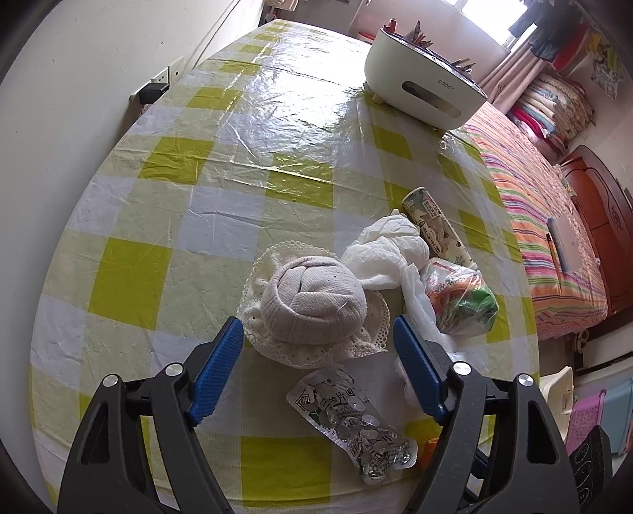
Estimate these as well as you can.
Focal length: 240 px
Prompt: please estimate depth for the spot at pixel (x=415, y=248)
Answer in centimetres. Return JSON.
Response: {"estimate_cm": 16.3}

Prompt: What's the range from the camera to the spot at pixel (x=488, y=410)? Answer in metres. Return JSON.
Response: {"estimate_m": 0.057}

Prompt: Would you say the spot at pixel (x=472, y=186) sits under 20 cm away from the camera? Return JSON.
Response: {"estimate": false}

